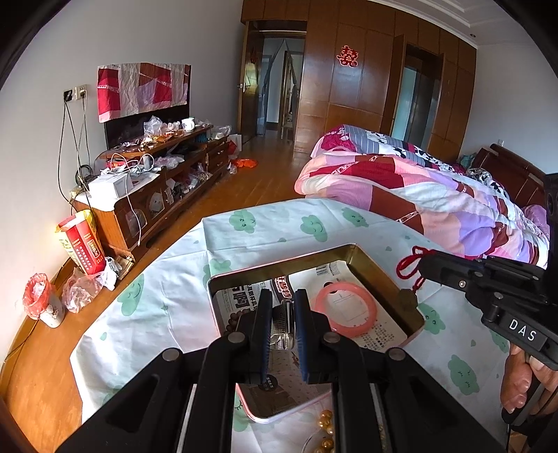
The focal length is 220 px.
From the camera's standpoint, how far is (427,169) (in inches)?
31.87

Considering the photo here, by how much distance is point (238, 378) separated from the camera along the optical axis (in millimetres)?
65

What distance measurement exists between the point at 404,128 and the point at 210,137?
3.21m

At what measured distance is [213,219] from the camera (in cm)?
34.8

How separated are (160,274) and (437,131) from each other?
3428 mm

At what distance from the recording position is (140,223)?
993 mm

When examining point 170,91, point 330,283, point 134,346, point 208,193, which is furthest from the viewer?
point 208,193

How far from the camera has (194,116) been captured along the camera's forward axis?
174.5 centimetres

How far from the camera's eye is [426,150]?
2.35m

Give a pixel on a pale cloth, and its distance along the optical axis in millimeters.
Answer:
(279,229), 353 millimeters

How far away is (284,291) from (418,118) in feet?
12.33

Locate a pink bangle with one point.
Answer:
(345,309)

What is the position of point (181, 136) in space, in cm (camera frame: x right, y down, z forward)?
(-63.1, -65.4, 113.8)

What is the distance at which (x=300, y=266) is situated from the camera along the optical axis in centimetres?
26.4

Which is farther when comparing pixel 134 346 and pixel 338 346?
pixel 134 346

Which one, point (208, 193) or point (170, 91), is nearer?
point (170, 91)

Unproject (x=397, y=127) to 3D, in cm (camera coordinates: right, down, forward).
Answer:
(199.0, -194.3, 291.7)

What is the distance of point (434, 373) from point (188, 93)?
6.912 feet

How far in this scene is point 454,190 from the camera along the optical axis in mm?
644
